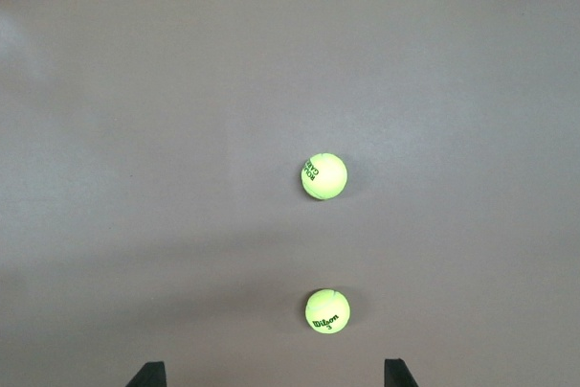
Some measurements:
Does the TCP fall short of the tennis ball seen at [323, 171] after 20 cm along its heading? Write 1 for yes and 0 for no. 1
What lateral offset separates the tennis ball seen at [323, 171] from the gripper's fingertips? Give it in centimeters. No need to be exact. Right by 5 cm
